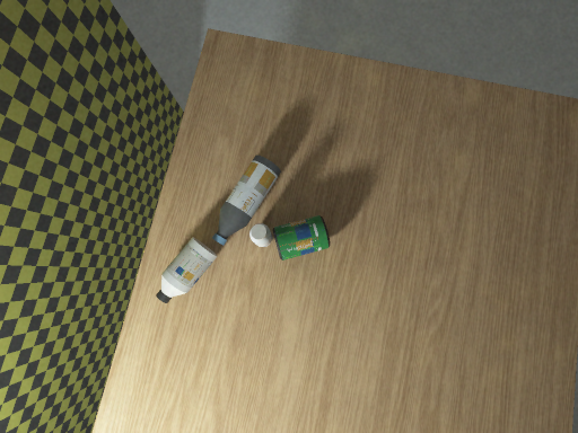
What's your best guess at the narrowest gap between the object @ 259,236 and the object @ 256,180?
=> 1.9 centimeters
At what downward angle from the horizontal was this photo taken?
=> 80 deg
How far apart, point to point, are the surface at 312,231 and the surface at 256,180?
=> 16.0 centimeters
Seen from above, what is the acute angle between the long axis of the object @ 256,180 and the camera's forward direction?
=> 32 deg
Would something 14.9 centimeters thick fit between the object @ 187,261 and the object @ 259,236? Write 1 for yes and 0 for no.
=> 0
